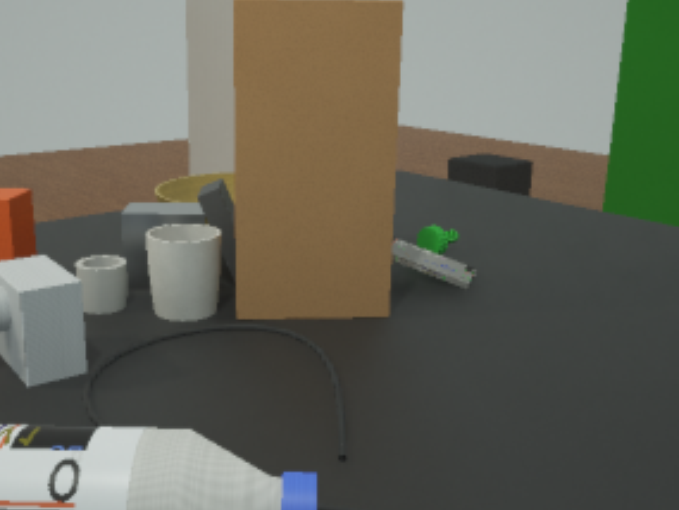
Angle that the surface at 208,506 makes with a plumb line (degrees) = 33
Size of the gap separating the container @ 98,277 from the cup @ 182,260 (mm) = 19
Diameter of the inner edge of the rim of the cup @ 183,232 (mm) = 51
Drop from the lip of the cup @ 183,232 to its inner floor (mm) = 57
